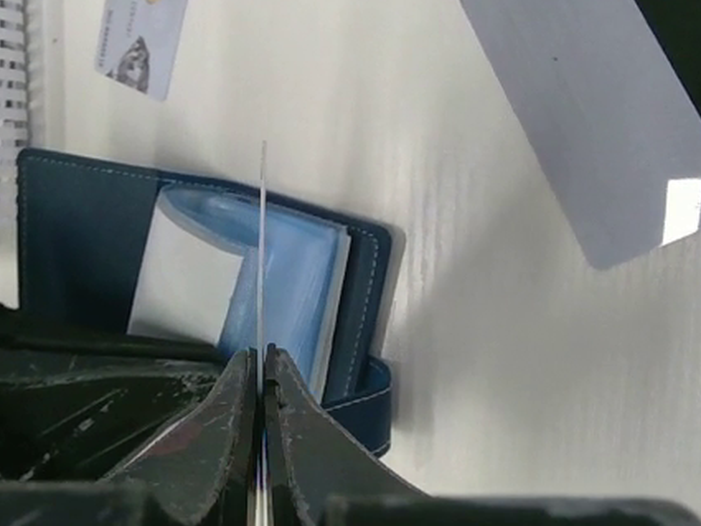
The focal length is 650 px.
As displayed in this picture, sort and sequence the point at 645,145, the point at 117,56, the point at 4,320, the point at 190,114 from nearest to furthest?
the point at 645,145, the point at 4,320, the point at 190,114, the point at 117,56

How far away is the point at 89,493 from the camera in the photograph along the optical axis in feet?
0.107

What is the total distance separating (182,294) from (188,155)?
0.057 m

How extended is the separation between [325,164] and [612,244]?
0.301 feet

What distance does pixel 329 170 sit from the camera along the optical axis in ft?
0.702

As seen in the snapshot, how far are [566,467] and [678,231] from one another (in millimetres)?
67

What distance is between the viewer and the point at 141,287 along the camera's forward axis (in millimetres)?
244

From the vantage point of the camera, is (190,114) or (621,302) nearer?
(621,302)

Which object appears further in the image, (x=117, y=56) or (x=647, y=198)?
(x=117, y=56)

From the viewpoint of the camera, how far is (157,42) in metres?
0.259

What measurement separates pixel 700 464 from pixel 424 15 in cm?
13.6

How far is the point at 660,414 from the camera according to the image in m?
0.162

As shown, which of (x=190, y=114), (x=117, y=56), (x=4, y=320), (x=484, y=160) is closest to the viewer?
(x=484, y=160)

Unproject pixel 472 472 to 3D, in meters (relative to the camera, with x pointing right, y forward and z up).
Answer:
(0.035, 0.192, -0.061)

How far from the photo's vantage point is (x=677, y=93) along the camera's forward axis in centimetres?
15.6

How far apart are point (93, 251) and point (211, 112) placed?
7.3cm

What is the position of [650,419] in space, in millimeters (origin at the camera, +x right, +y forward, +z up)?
(72, 164, -38)

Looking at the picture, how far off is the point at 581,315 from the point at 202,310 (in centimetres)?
12.9

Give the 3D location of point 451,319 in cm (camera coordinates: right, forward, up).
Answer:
(2.9, 19.2, -1.6)

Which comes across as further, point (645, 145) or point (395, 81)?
point (395, 81)

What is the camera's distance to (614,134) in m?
0.164

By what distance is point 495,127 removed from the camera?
0.181 m

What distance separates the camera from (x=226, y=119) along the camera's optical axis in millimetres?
240
